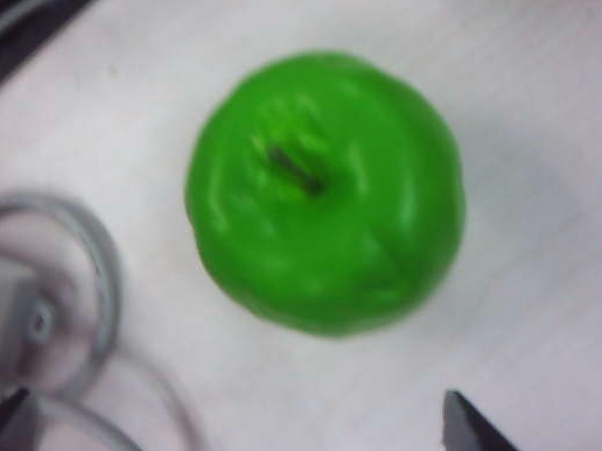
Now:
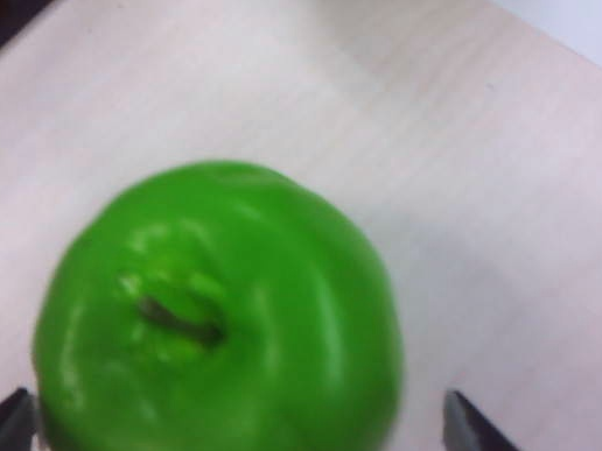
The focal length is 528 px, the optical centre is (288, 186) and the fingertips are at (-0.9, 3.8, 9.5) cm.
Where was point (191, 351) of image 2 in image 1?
[300, 195]
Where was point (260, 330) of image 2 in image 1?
[353, 175]
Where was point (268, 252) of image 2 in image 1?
[363, 122]
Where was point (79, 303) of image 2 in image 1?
[220, 155]
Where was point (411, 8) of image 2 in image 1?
out of view
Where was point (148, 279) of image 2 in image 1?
[270, 138]
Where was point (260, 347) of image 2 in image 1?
[353, 186]
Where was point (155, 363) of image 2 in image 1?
[276, 200]
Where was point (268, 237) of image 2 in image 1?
[363, 107]
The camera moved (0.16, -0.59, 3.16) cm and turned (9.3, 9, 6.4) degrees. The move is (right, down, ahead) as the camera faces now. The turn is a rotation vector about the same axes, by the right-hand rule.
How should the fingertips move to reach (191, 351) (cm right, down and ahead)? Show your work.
Same point in image 1: (300, 195)
Lens distortion: small
Corrected for the turn = (300, 195) rotated by (-9.3, -9, -6.4) degrees = (222, 285)
Shift in y = 285 - 351 = -66 px
Pixels from centre = 285 - 186 = 99 px
Depth = (focal length × move down - pixels from centre × move ahead) / shift = (528 × (-0.59) - 99 × 3.16) / (-66) = (-311.52 - 312.84) / (-66) = -624.36 / (-66) = 9.5 cm
Right of the camera = (x - centre x) × depth / focal length = (191 - 288) × 9.5 / 528 = -1.7 cm
Down from the camera = (y - centre y) × depth / focal length = (351 - 186) × 9.5 / 528 = 3.0 cm
Offset = (right, down, depth) - fingertips = (-1.7, 3.0, 9.5) - (-0.9, 3.8, 9.5) = (-0.8, -0.8, 0.0) cm
Would the fingertips close on that exact spot? yes
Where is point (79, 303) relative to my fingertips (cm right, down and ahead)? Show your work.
Same point in image 1: (220, 155)
Lens distortion: small
Corrected for the turn = (220, 155) rotated by (-9.3, -9, -6.4) degrees = (134, 254)
Shift in x = 134 - 79 = 55 px
Pixels from centre = 134 - 288 = -154 px
Depth = (focal length × move right - pixels from centre × move ahead) / shift = (528 × 0.16 - (-154) × 3.16) / 55 = (84.48 - (-486.64)) / 55 = 571.12 / 55 = 10.4 cm
Right of the camera = (x - centre x) × depth / focal length = (79 - 288) × 10.4 / 528 = -4.1 cm
Down from the camera = (y - centre y) × depth / focal length = (303 - 186) × 10.4 / 528 = 2.3 cm
Offset = (right, down, depth) - fingertips = (-4.1, 2.3, 10.4) - (-0.9, 3.8, 9.5) = (-3.2, -1.5, 0.9) cm
Would the fingertips close on that exact spot? maybe
